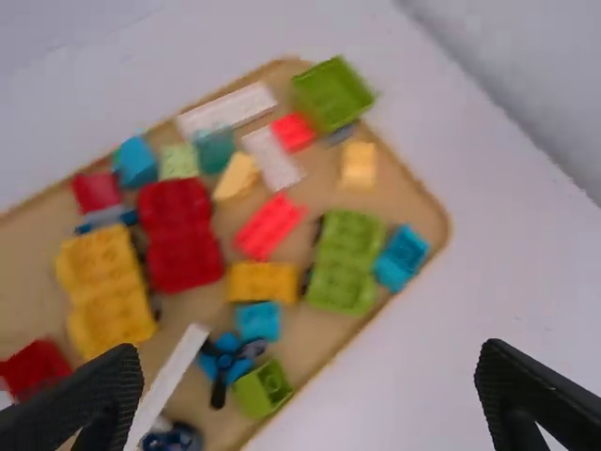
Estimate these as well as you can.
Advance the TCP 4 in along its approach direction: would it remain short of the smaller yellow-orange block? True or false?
true
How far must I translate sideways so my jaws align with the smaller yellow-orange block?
1.6 in to the left
